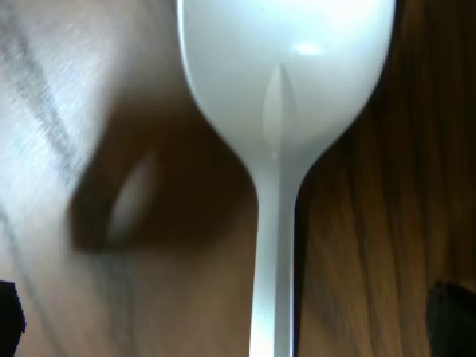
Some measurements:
is the white plastic spoon @ [288, 32] left of the jaws
(Y/N)
=> N
